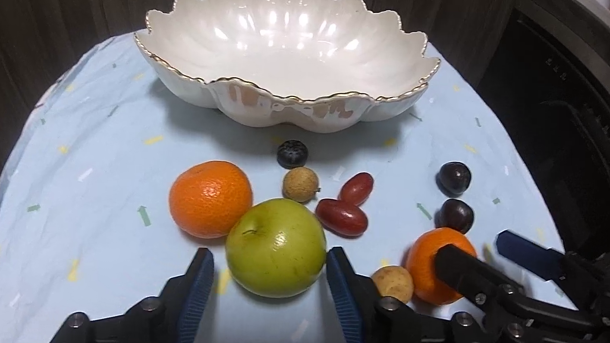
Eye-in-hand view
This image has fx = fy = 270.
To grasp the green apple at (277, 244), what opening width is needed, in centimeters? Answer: Looks like 4.4 centimeters.
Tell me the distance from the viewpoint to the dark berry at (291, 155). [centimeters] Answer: Approximately 18.0 centimeters.
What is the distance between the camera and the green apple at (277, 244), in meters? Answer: 0.107 meters, roughly.
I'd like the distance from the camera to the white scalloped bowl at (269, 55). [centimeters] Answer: About 27.6 centimeters.
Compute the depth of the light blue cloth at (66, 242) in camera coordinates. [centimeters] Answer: That's 13.6 centimeters.
